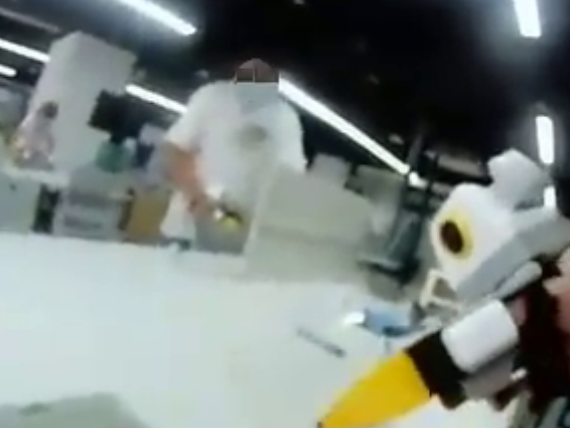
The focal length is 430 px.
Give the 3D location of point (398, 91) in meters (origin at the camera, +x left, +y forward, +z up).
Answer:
(-1.176, 4.351, 1.342)

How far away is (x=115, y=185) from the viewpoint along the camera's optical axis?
311.8cm

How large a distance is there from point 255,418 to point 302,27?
392.8 centimetres

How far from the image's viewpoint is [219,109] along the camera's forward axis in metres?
1.62

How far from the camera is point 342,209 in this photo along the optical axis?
1627 mm

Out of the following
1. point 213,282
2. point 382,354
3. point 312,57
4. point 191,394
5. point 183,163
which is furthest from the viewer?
point 312,57

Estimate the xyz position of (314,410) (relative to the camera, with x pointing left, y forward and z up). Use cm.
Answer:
(-3.5, 52.0, -25.8)

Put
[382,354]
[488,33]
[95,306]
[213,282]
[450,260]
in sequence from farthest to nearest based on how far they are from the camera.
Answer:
[488,33] > [213,282] > [382,354] > [95,306] > [450,260]

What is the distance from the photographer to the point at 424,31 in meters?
3.21

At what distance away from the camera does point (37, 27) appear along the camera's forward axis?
4.45 meters

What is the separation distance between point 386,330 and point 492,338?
93.3 centimetres

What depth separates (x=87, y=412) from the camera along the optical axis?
0.32 m

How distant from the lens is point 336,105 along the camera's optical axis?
4.97 meters

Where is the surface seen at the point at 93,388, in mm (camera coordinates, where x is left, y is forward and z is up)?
(224, 421, -188)

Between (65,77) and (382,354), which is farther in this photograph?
(65,77)

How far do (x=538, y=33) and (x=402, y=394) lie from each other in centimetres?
274.5

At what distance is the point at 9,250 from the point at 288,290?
823 millimetres

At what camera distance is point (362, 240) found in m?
1.80

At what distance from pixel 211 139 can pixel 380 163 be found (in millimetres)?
4083

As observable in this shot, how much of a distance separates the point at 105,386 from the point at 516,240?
44.5cm

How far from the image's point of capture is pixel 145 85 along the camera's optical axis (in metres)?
5.30

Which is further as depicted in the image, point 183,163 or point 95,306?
point 183,163

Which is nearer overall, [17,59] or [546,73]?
[546,73]
